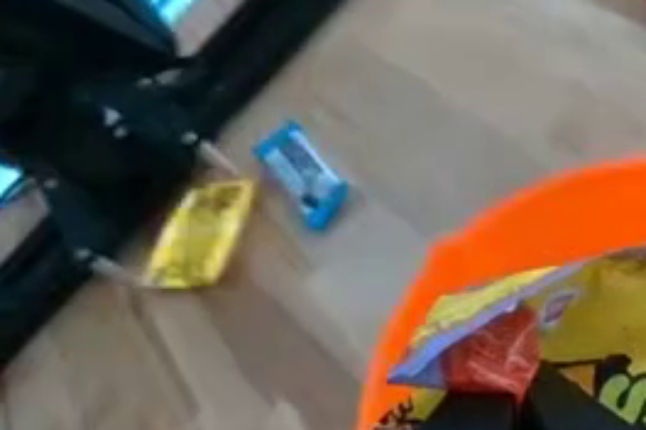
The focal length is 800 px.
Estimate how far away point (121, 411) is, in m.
0.474
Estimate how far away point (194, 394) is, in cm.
44.8
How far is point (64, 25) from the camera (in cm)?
26.7
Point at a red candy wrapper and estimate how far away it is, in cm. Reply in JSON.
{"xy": [493, 357], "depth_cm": 9.5}
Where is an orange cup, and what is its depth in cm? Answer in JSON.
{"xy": [639, 199], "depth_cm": 23.4}
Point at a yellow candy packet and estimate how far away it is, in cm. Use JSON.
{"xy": [206, 223], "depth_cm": 50.3}
